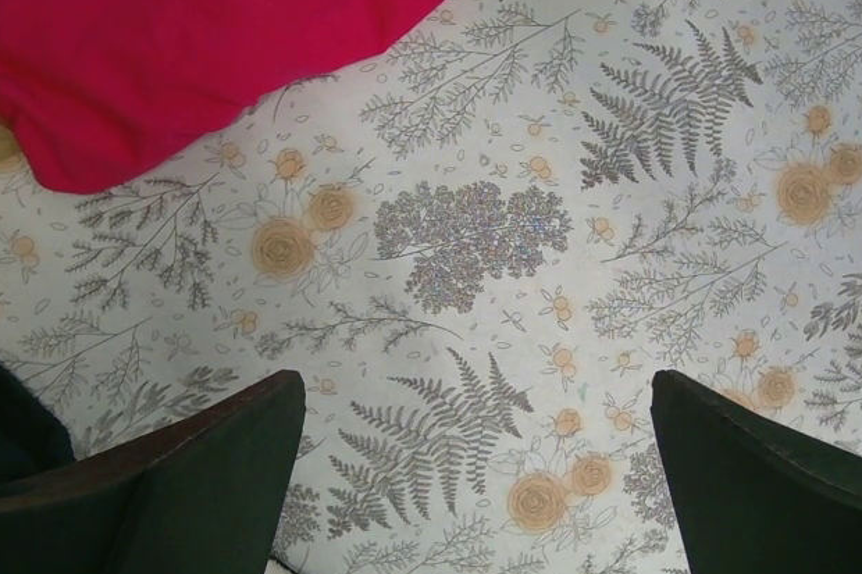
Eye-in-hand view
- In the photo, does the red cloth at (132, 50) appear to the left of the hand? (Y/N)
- Y.
